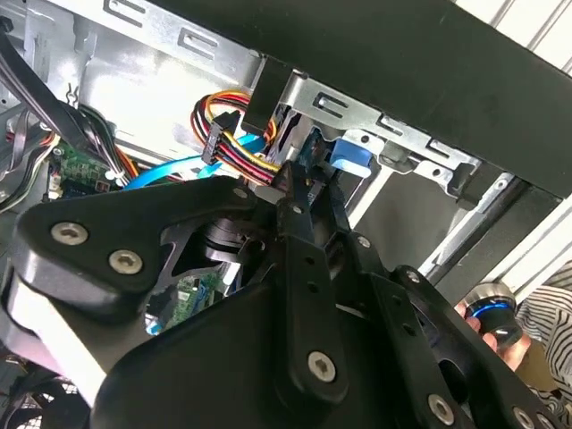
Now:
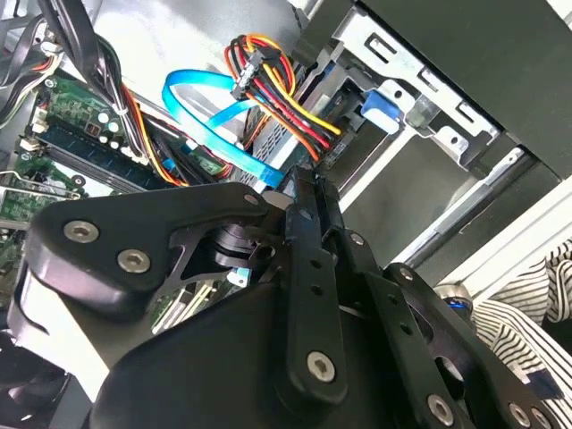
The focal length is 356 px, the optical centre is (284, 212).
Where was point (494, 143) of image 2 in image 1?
[478, 172]
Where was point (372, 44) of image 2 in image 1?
[321, 102]
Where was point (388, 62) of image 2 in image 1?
[342, 116]
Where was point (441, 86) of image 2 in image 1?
[404, 129]
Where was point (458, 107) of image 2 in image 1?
[429, 145]
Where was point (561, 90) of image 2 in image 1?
[538, 114]
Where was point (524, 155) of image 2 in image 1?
[514, 179]
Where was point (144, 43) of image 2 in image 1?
[136, 98]
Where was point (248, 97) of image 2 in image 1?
[218, 160]
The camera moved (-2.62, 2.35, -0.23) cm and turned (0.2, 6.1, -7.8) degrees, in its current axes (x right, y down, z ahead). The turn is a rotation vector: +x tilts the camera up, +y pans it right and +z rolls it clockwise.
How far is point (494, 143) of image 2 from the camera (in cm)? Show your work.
In image 1: (478, 172)
Lens distortion: small
Without the rotation = (478, 172) rotated by (-0.2, -6.1, 7.8) degrees = (435, 198)
Parallax in x = 435 − 494 = -59 px
Pixels from centre = 435 − 284 = 151 px
Depth = (focal length × move right − pixels from centre × move ahead) ÷ parallax = (356 × (-2.62) − 151 × (-0.23)) ÷ (-59) = (-932.72 − (-34.73)) ÷ (-59) = -897.99 ÷ (-59) = 15.2 cm
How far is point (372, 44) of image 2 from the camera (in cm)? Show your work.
In image 1: (321, 102)
Lens distortion: small
Without the rotation = (321, 102) rotated by (-0.2, -6.1, 7.8) degrees = (297, 108)
Parallax in x = 297 − 372 = -75 px
Pixels from centre = 297 − 284 = 13 px
Depth = (focal length × move right − pixels from centre × move ahead) ÷ parallax = (356 × (-2.62) − 13 × (-0.23)) ÷ (-75) = (-932.72 − (-2.99)) ÷ (-75) = -929.73 ÷ (-75) = 12.4 cm
